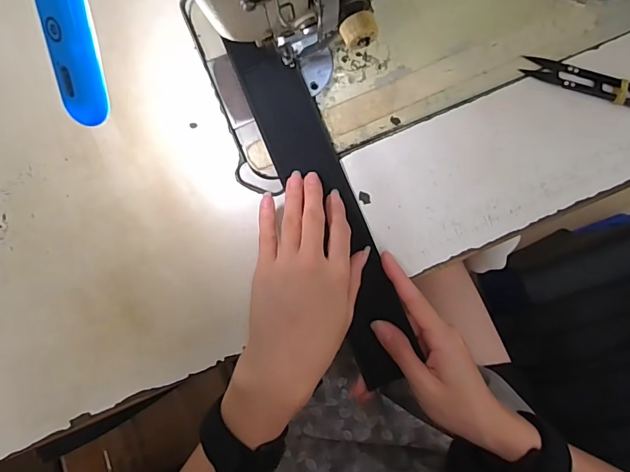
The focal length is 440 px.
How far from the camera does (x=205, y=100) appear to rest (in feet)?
1.217

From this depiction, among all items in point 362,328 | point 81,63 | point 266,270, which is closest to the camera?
point 81,63

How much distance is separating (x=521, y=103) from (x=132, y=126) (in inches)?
12.87

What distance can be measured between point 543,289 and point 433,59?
566 mm

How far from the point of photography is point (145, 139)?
1.226 ft

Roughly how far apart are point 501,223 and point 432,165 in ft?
0.243

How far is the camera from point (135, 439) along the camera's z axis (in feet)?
2.204

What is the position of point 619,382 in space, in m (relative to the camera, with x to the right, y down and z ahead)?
(0.527, 0.254, 0.729)

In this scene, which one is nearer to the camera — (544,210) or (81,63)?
(81,63)

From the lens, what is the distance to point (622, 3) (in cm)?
34.6

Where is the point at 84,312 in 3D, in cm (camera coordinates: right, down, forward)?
(-18.6, 6.2, 36.6)

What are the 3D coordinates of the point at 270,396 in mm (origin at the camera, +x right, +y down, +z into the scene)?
(-26, 99, 274)

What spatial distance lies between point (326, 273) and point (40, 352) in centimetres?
24.9

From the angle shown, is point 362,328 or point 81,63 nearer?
point 81,63

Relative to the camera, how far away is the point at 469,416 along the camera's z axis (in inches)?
12.25

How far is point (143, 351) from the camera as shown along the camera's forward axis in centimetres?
35.6

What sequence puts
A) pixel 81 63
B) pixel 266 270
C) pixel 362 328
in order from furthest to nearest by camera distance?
pixel 362 328 → pixel 266 270 → pixel 81 63

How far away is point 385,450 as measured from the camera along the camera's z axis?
1.589 feet

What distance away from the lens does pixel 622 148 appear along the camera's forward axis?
0.345 meters

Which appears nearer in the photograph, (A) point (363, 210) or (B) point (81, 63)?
(B) point (81, 63)

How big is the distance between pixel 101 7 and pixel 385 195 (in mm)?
285

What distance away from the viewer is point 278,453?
0.956 feet

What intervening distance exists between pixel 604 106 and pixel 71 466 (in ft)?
2.381
